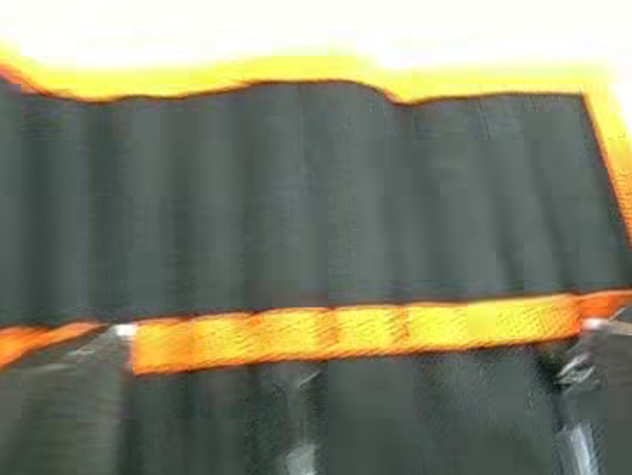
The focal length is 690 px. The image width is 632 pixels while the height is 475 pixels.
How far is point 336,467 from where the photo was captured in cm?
14.0

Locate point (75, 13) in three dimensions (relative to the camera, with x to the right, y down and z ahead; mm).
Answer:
(-61, -57, 177)

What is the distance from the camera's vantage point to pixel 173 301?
148 millimetres

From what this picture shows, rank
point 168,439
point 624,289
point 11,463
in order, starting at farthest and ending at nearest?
1. point 624,289
2. point 168,439
3. point 11,463

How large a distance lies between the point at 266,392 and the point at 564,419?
67 millimetres

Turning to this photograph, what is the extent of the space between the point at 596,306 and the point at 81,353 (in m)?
0.128

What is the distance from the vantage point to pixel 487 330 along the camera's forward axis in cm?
15.9

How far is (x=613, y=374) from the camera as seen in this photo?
0.097 meters

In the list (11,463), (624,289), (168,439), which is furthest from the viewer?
(624,289)

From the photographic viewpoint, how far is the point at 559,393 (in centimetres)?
15.6

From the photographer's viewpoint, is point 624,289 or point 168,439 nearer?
point 168,439

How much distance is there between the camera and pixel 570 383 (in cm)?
15.7

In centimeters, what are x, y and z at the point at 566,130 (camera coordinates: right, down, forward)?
(6.7, -2.9, 18.9)

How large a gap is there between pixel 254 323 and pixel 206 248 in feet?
0.066

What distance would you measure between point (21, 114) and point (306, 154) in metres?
0.067

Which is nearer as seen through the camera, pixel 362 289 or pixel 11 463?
pixel 11 463

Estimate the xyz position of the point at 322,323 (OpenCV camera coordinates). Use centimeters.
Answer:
(0.1, 1.9, 15.0)

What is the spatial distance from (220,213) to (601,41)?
0.412ft

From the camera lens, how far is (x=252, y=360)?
5.74 inches

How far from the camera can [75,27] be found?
175 mm

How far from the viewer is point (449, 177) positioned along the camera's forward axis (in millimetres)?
175

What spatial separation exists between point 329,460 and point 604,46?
0.473ft
